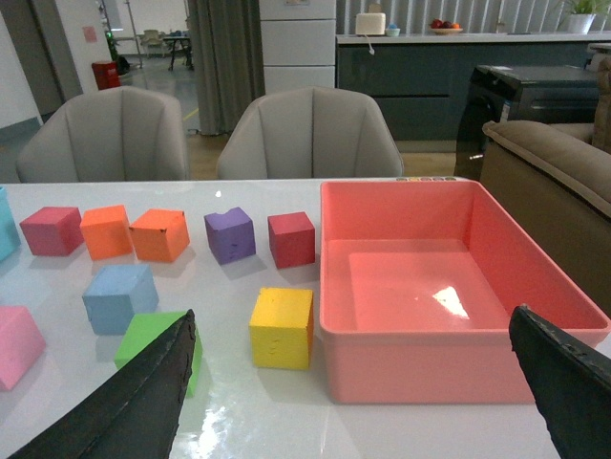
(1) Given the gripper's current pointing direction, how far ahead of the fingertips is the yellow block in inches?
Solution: 8.1
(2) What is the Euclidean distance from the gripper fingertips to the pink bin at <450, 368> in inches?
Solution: 11.2
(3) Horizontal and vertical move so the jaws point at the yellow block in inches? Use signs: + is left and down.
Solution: [1.3, 7.9]
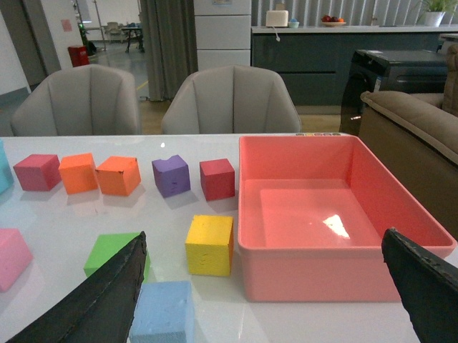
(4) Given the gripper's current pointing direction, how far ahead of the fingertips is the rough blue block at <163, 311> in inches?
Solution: 4.1
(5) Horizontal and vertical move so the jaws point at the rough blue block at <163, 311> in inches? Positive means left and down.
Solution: [3.0, 7.8]
